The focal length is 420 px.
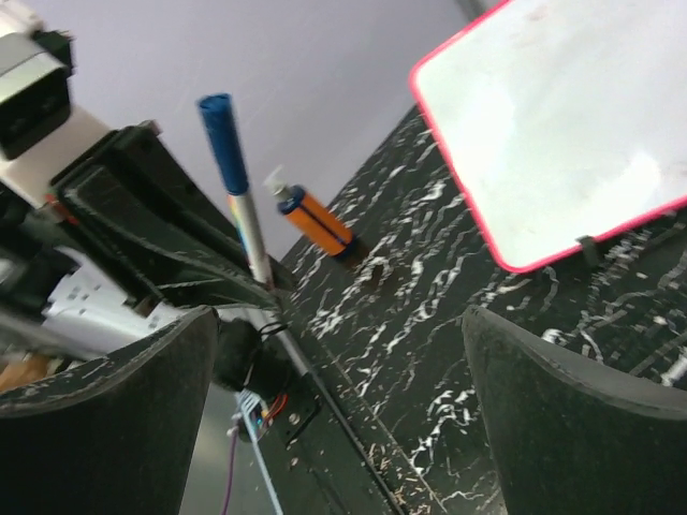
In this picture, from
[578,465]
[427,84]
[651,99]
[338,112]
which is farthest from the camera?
[338,112]

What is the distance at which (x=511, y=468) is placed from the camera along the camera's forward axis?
108mm

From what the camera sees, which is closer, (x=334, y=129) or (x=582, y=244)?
(x=582, y=244)

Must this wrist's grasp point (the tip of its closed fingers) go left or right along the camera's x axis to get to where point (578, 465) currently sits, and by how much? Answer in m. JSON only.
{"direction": "right", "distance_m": 0.044}

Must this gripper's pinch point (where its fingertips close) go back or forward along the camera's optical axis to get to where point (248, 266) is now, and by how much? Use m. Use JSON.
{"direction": "forward", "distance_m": 0.093}

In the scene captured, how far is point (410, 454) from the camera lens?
1.456 feet

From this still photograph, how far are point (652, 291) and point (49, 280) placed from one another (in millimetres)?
647

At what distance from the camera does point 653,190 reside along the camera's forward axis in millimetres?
389

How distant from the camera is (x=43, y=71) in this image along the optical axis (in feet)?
0.587

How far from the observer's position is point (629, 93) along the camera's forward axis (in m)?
0.398

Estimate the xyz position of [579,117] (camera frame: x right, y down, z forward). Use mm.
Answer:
(233, -146, 419)

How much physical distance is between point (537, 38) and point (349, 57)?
0.437m

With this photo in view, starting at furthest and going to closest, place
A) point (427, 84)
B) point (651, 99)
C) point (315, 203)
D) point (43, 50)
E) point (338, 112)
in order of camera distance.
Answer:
1. point (338, 112)
2. point (315, 203)
3. point (427, 84)
4. point (651, 99)
5. point (43, 50)

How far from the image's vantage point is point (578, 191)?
0.420m

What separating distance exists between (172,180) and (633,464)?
0.765ft

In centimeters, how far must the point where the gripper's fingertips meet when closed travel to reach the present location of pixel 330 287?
54.9

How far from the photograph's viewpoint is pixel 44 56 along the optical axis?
181 millimetres

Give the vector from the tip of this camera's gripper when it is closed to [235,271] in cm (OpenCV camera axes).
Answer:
(-5.9, -1.4, 7.8)

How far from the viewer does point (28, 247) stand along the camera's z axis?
0.339 meters

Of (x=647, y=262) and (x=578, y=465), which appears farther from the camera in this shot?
(x=647, y=262)

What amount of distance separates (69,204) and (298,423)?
437 mm

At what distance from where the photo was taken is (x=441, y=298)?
20.90 inches

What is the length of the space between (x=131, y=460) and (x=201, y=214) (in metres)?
0.169

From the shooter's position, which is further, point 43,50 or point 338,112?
point 338,112

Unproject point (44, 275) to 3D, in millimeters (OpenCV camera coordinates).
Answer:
(-359, 15, 492)

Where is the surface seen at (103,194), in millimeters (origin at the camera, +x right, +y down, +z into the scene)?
(-121, -33, 206)

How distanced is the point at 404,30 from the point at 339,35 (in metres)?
0.139
